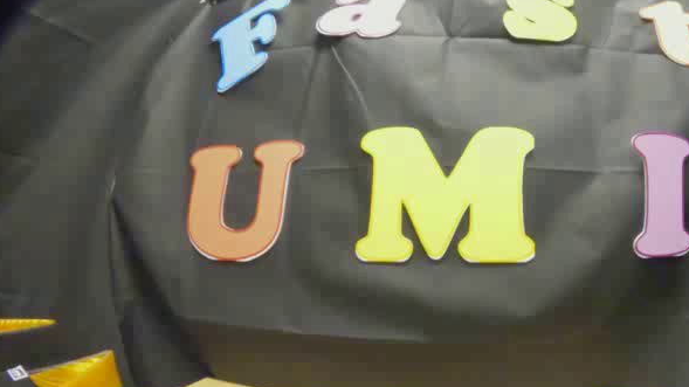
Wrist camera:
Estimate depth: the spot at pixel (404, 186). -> The camera is 76.5 cm from the spot at pixel (404, 186).
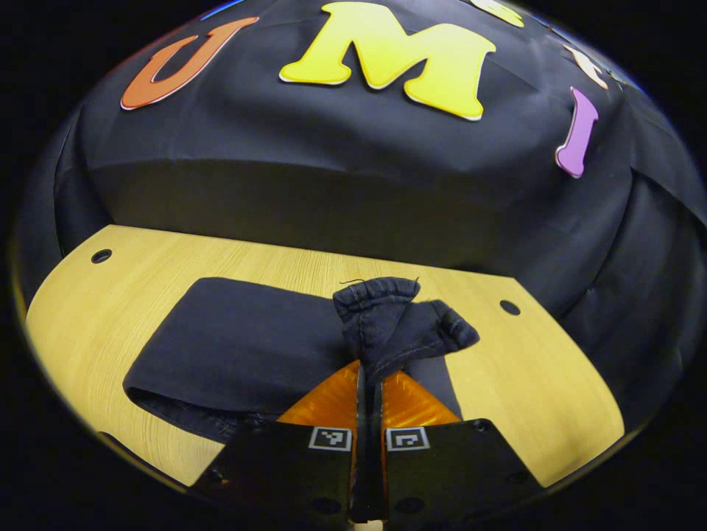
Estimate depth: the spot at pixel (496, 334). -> The camera is 34.2 cm from the spot at pixel (496, 334).
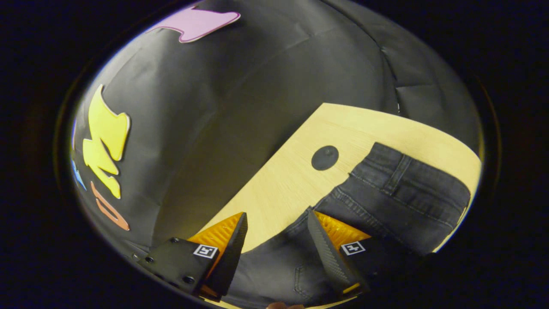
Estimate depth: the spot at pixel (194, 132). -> The camera is 25.0 cm from the spot at pixel (194, 132).
